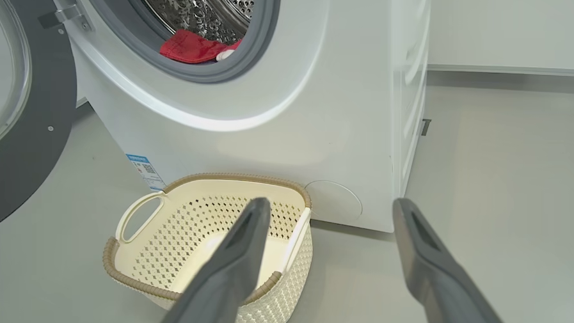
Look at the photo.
**If I'm looking through this camera, how far away is pixel x=503, y=308?
A: 225.3 centimeters
B: 130.3 centimeters
C: 43.6 centimeters
D: 75.4 centimeters**
C

**I'm trying to figure out if pixel x=433, y=212 or the washing machine at pixel x=326, y=77 is closer to the camera. Which?
A: the washing machine at pixel x=326, y=77
B: pixel x=433, y=212**
A

**Depth estimate for pixel x=400, y=86, please.
A: 64.4 centimeters
B: 42.7 centimeters
C: 97.2 centimeters
D: 146.5 centimeters**
B

**How far back from the lens is pixel x=129, y=126?
A: 33.3 centimeters
B: 65.9 centimeters**
B

**Guess how far pixel x=443, y=141 is from the lens.
A: 138.8 centimeters
B: 46.1 centimeters
C: 26.6 centimeters
D: 80.0 centimeters**
D

**depth from camera for pixel x=245, y=185
A: 27.7 centimeters
B: 59.0 centimeters**
B

**Camera-to-pixel x=517, y=19 range?
A: 135.7 centimeters
B: 79.6 centimeters**
B

